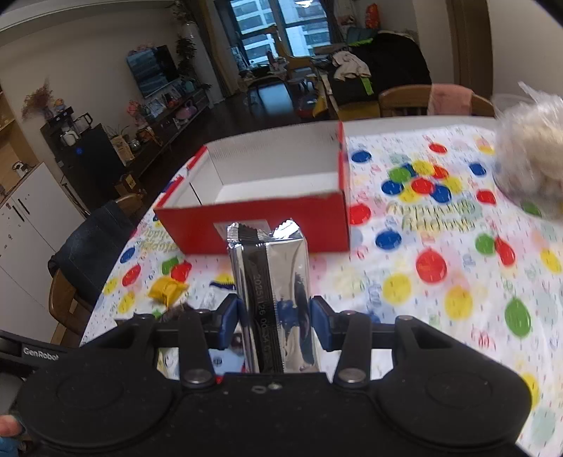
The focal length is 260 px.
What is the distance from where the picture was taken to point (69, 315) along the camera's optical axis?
0.490 meters

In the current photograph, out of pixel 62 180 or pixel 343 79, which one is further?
pixel 62 180

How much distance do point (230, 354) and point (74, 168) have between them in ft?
8.062

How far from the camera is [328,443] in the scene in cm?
3.7

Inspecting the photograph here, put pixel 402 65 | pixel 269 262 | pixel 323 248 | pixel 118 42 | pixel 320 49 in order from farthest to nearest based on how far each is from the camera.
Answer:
pixel 320 49, pixel 118 42, pixel 402 65, pixel 323 248, pixel 269 262

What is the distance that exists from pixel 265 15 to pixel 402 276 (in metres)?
5.260

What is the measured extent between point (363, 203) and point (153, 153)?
9.585 ft

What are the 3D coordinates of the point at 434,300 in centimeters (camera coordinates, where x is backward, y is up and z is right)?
(-26.4, -7.2, 18.7)

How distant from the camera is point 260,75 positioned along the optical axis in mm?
2991

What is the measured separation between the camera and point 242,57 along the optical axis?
4.020 m

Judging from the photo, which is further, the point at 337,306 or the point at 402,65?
the point at 402,65

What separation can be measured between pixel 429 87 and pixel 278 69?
301.9 cm

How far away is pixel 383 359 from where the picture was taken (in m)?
0.238

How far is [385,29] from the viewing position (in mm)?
1945

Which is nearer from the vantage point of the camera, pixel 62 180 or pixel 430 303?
pixel 430 303

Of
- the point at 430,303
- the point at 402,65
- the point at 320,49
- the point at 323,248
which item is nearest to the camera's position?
the point at 430,303

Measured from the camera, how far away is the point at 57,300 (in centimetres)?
46.7

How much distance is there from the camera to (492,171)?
36.7cm

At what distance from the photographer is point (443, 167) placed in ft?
1.368

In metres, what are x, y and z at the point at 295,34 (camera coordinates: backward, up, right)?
(-3.694, 3.742, 0.339)

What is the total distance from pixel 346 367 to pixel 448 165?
1.678ft

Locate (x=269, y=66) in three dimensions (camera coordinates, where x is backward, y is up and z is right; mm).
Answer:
(-2972, 2322, -95)

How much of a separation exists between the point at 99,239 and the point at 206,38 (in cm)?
474.6
